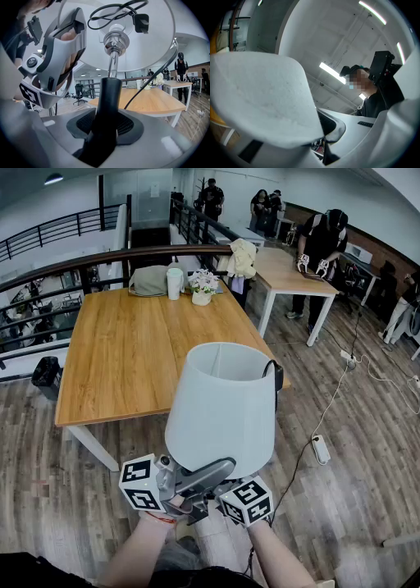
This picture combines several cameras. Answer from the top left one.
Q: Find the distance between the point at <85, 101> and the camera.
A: ~247.7 cm
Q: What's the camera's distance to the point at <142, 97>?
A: ~50.0 cm
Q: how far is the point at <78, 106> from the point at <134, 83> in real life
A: ~244.7 cm
